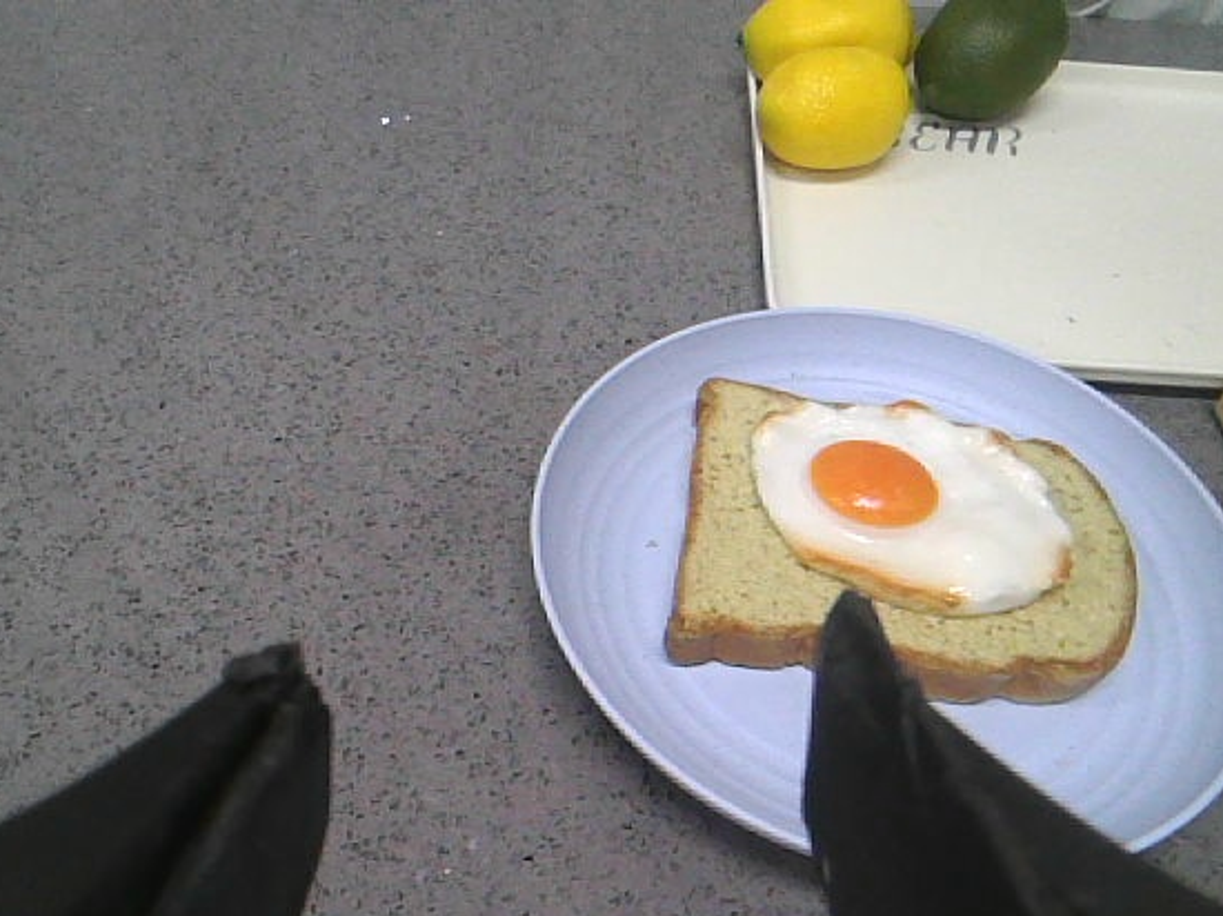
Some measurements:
The physical width of the egg-bearing slice near (917, 505) comes out to 9.1 cm.
